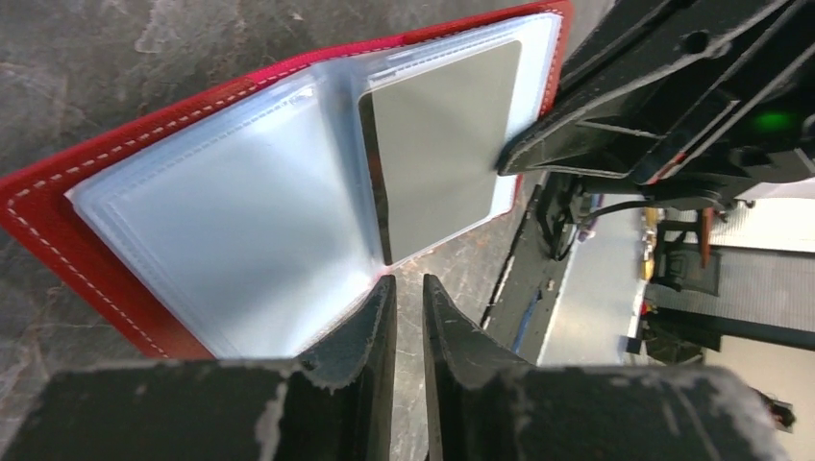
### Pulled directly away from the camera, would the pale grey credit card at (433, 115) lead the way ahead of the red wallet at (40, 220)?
yes

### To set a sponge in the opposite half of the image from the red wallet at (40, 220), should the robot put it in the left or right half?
right

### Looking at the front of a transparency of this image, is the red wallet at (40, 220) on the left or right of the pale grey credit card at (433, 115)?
left

